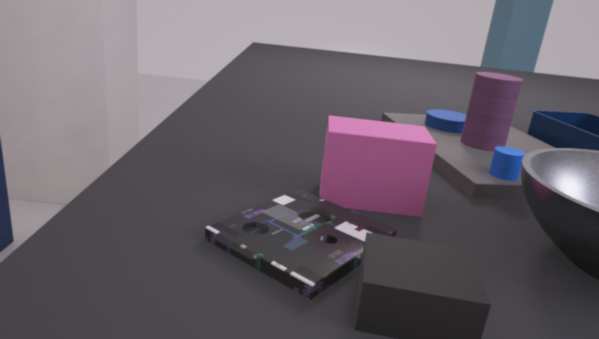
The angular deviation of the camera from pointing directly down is 69 degrees.
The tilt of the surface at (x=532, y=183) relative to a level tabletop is 82 degrees.
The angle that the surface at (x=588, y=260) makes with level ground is 46 degrees.
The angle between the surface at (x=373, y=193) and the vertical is 0 degrees.
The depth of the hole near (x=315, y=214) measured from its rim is 0.4 centimetres.
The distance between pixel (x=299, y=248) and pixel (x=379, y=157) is 9.2 centimetres.
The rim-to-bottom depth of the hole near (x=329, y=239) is 0.4 centimetres.
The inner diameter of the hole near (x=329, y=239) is 1.0 centimetres.
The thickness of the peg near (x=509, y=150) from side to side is 2.2 centimetres.
